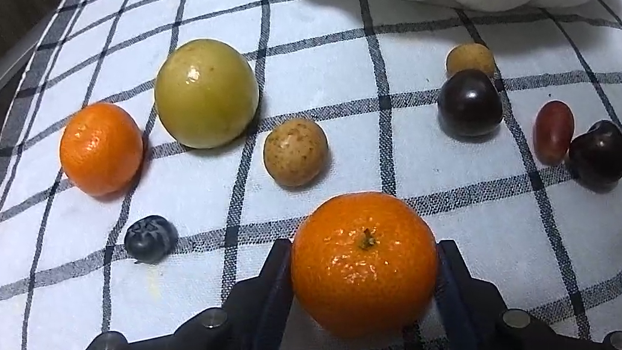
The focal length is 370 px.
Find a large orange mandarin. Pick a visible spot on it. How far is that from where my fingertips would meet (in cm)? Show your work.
Where the fingertips would meet: at (362, 251), depth ≈ 13.1 cm
Large orange mandarin: at (363, 255), depth ≈ 9.7 cm
Ahead = object depth - fingertip depth = 9.7 - 13.1 = -3.4 cm
Right of the fingertips ≈ 0.0 cm
Down from the fingertips ≈ -0.8 cm
Distance = √(ahead² + right² + down²) = √((-3.4)² + 0.0² + (-0.8)²) = 3.5 cm
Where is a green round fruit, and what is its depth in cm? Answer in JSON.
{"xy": [206, 89], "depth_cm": 13.8}
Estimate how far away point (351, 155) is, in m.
0.157
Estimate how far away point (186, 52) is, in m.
0.140
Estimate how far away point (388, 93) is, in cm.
17.6
